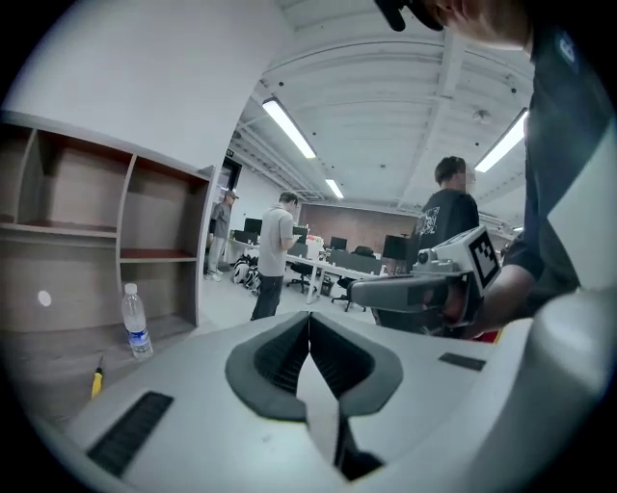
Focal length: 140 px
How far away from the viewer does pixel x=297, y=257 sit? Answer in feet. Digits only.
8.0
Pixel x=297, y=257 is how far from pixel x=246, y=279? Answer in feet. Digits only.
3.4
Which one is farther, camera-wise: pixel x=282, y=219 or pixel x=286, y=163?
pixel x=286, y=163
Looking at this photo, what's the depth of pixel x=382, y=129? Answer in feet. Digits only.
5.0
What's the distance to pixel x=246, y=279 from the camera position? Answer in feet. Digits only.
8.1
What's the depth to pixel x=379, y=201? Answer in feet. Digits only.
13.3
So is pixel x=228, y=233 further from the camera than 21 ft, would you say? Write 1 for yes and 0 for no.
0
